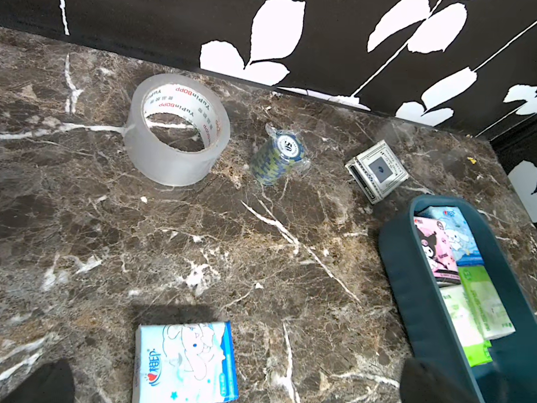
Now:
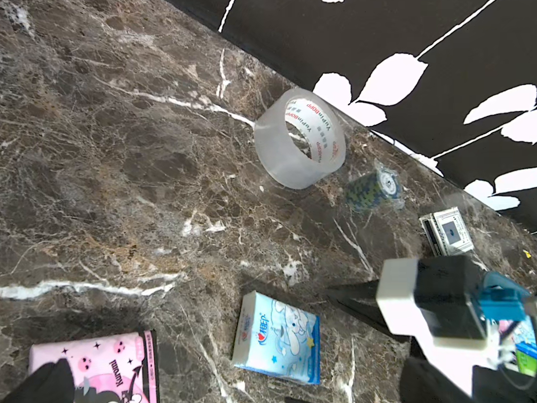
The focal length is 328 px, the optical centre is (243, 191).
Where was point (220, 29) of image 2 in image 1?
[67, 31]
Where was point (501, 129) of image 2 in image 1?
[407, 45]
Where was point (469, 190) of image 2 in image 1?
[400, 115]
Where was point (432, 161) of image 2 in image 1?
[354, 98]
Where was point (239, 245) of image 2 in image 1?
[124, 274]
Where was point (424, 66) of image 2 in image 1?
[302, 5]
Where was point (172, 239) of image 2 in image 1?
[30, 300]
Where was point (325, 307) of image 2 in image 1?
[245, 302]
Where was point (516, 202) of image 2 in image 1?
[450, 112]
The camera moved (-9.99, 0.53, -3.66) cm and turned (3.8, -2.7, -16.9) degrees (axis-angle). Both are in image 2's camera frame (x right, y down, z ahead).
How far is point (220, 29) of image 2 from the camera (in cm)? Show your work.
In image 1: (67, 31)
Lens distortion: small, but non-square pixels can throw off triangulation
Estimated depth ≈ 43.5 cm
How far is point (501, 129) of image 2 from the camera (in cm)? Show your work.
In image 1: (407, 45)
Lens distortion: small, but non-square pixels can throw off triangulation
Estimated depth ≈ 52.2 cm
